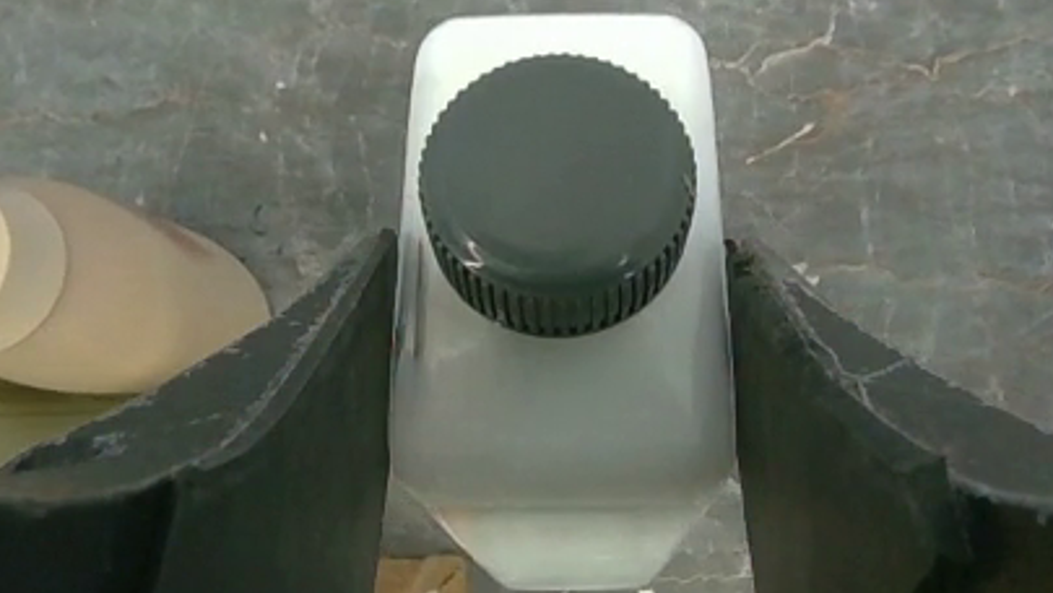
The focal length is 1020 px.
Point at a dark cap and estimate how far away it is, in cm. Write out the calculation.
Location: (557, 165)
Edge pixels: (557, 55), (557, 336)
Size in the image = 336 − 55 = 281 px
Actual size ≈ 3.6 cm
Distance from the camera = focal length × actual size / size in the image = 1020 × 3.6 / 281 = 13.1 cm
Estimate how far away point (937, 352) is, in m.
0.409
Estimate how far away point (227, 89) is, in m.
0.443
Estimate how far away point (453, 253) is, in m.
0.122
